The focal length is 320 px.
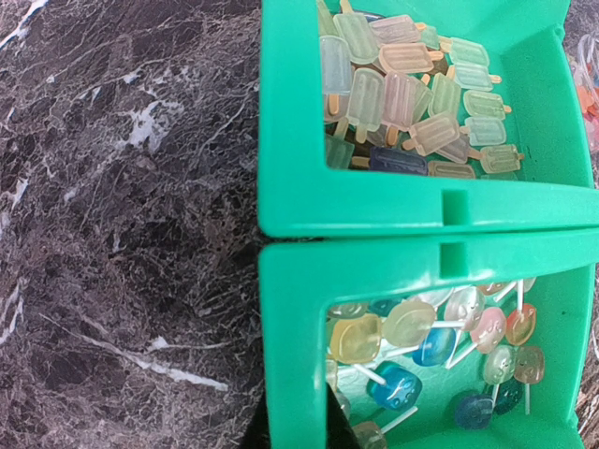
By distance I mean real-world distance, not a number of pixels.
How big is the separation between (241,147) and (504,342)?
0.571 feet

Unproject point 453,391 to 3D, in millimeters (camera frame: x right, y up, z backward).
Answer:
(84, -86, -138)

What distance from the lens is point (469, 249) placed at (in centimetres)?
5.7

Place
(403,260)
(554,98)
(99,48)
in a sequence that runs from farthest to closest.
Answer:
1. (99,48)
2. (554,98)
3. (403,260)

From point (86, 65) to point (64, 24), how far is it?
5.0 centimetres

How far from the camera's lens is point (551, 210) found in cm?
6.1

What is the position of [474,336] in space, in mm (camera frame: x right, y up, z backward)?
(92, -56, -138)

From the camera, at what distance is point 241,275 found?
15.3cm

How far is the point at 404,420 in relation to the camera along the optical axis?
13.3 centimetres

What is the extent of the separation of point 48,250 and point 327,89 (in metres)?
0.167

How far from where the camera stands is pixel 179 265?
0.150m

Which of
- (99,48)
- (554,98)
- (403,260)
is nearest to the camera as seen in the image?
(403,260)

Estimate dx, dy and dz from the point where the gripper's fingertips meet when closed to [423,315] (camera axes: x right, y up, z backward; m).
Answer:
(0.054, 0.016, -0.033)

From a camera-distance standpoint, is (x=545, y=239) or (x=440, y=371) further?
(x=440, y=371)

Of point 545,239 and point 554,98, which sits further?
point 554,98

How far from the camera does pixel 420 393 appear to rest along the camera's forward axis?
0.441ft

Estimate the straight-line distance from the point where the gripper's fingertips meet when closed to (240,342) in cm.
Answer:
6.5

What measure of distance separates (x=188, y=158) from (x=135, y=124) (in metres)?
0.038

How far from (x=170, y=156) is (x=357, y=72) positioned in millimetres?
99

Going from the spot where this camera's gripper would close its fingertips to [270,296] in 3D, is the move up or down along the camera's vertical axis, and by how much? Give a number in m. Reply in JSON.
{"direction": "up", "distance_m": 0.042}

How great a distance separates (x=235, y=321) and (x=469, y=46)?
0.644 ft

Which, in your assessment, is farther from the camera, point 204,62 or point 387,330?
point 204,62

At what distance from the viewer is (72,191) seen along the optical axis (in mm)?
147

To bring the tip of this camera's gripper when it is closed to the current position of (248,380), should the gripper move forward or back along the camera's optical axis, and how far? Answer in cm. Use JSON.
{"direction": "forward", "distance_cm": 5.8}

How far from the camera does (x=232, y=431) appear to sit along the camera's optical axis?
147 mm

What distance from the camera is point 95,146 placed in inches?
5.88

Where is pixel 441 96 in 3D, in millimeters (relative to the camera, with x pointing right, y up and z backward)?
(73, 63, -137)
